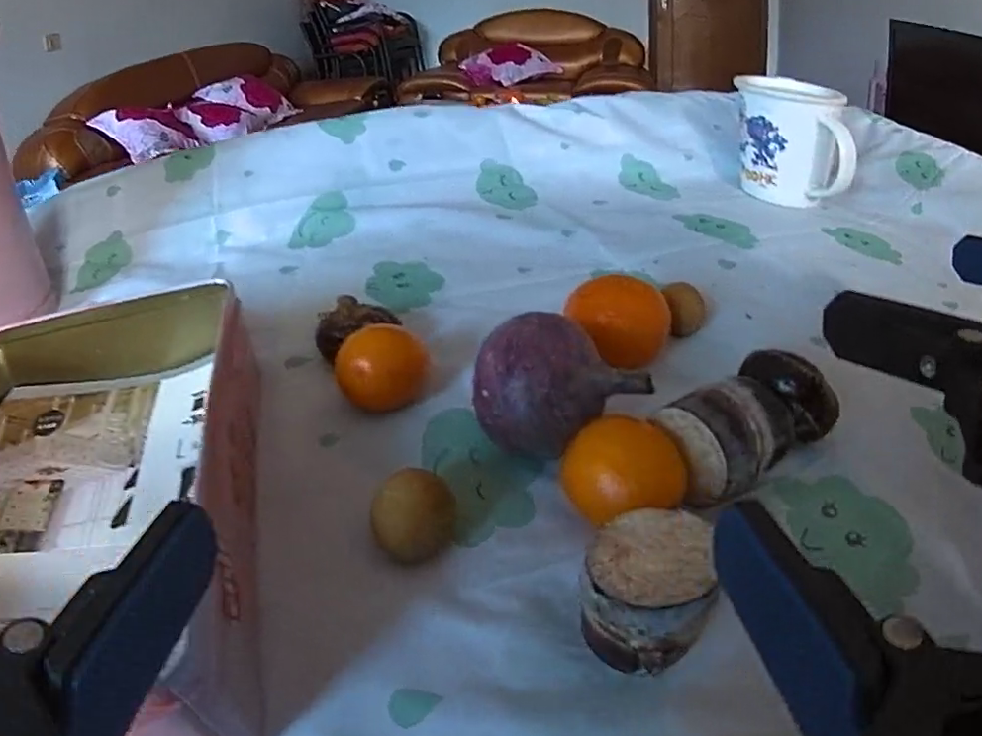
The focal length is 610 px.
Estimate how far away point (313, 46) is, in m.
3.85
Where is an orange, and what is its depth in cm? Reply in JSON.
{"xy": [620, 462], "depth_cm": 17.2}
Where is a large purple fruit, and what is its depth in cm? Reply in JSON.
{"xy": [542, 382], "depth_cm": 19.0}
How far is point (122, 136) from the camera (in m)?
2.10
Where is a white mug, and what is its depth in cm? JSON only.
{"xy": [796, 137], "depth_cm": 40.0}
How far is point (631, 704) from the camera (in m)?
0.13
